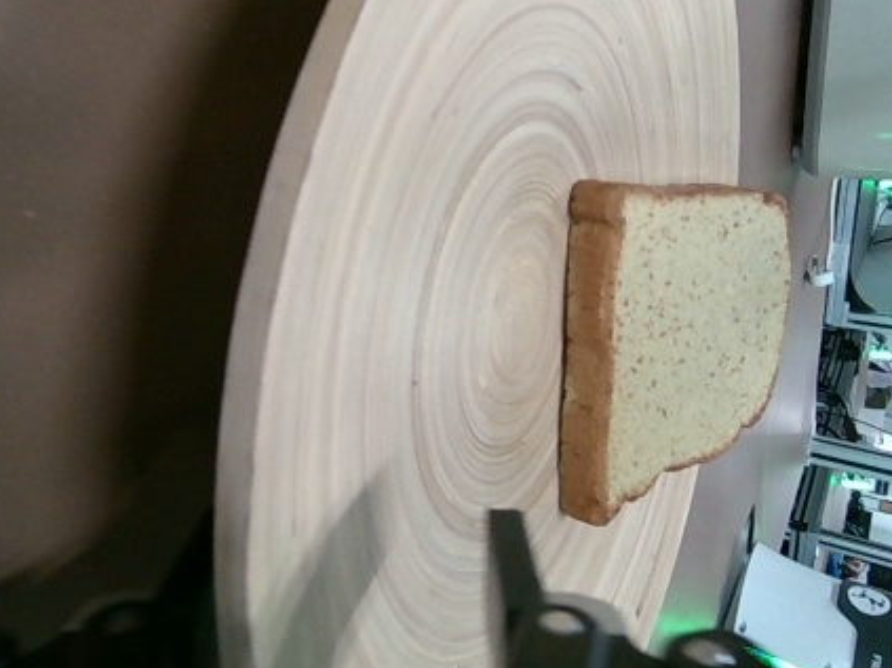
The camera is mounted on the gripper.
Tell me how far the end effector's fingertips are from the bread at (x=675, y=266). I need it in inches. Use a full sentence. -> The gap between the jaw tips and the bread at (x=675, y=266) is about 6in.
